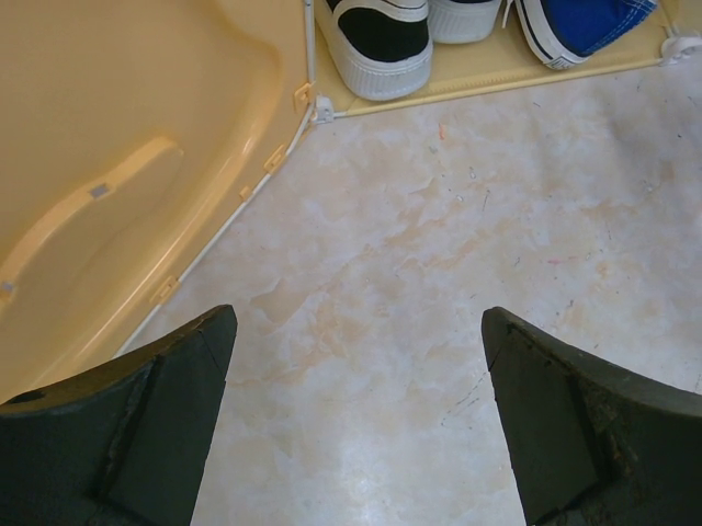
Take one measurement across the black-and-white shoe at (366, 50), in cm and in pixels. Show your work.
Physical size ≈ 8.0 cm
Edges: (330, 50), (432, 50)
Size in pixels = 432 - 330 = 102 px
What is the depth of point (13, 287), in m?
0.183
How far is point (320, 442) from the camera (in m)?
0.305
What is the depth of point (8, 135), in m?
0.143
